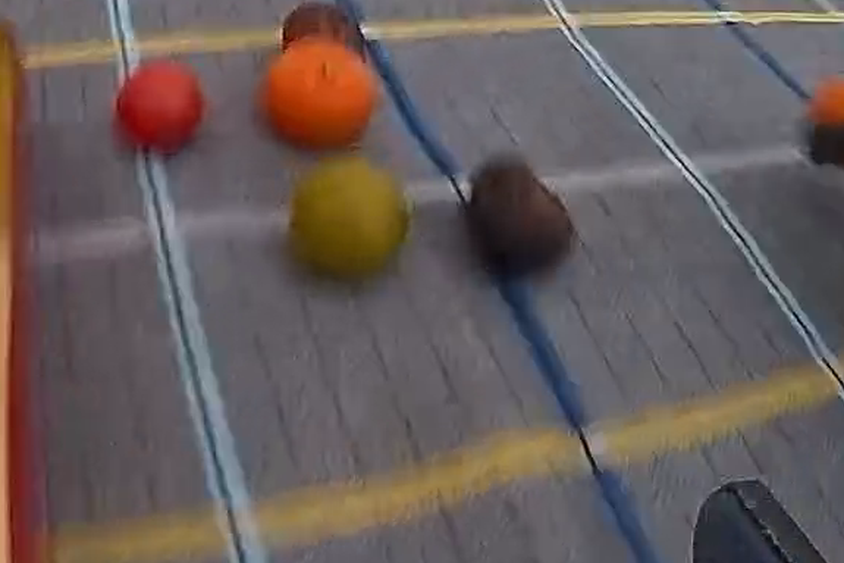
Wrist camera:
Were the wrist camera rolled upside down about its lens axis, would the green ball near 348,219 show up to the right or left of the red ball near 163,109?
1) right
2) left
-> 2
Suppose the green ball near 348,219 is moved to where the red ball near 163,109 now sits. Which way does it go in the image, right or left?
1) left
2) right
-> 1
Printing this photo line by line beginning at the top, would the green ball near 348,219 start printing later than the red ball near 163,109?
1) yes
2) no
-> 1
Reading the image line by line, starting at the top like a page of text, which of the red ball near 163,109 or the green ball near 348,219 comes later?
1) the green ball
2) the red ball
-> 1
